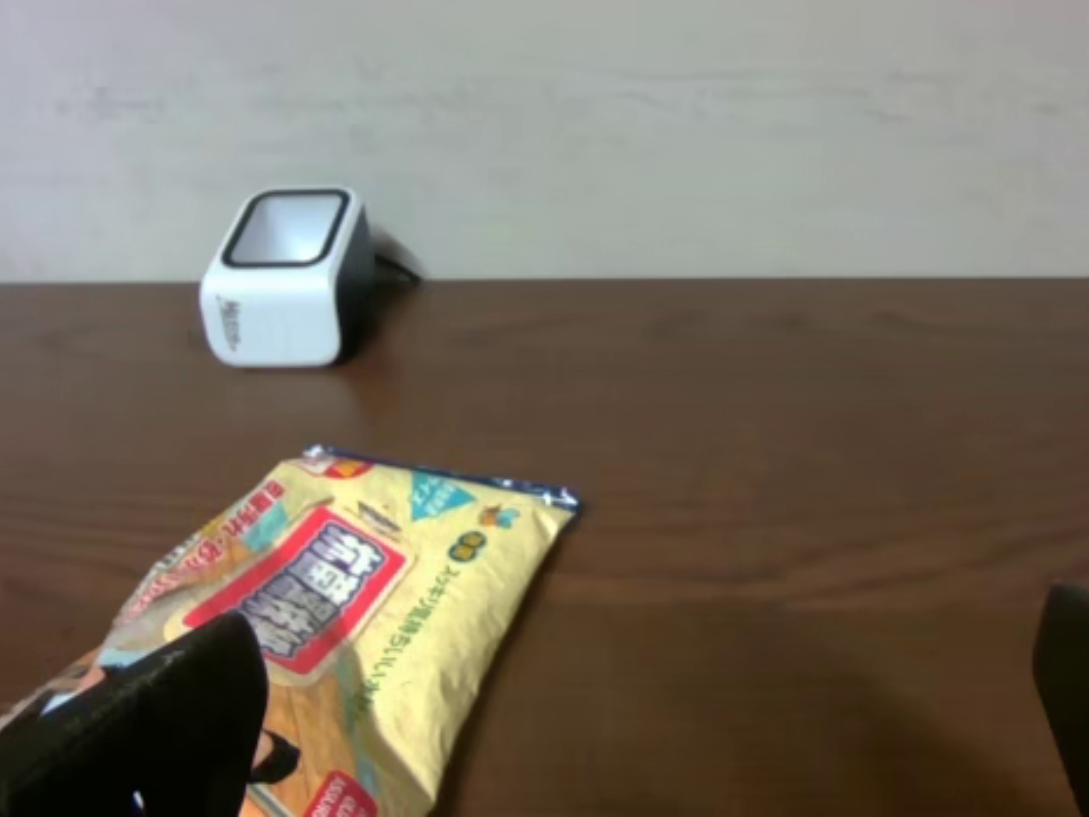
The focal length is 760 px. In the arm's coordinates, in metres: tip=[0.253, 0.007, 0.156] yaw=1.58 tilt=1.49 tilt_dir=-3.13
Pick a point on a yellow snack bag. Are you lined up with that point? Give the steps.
Yellow snack bag: at (368, 558)
Spot straight below the gripper: below the picture
Gap right in the picture: about -0.105 m
Gap up in the picture: about 0.156 m
Picture right, in the arm's axes = (cos(yaw), sin(yaw)) = (cos(1.58), sin(1.58)) = (-0.009, 1.000)
Picture up, in the arm's axes = (-sin(yaw), cos(yaw)) = (-1.000, -0.009)
Move = gap right * picture right + gap up * picture up = -0.105 * (-0.009, 1.000) + 0.156 * (-1.000, -0.009) = (-0.155, -0.106) m
New position = tip + move = (0.253, 0.007) + (-0.155, -0.106) = (0.098, -0.099) m
Distance to move = sqrt((-0.155)^2 + (-0.106)^2) = 0.188 m
Lined up (within 0.02 m)? 0.188 >= 0.02, so no
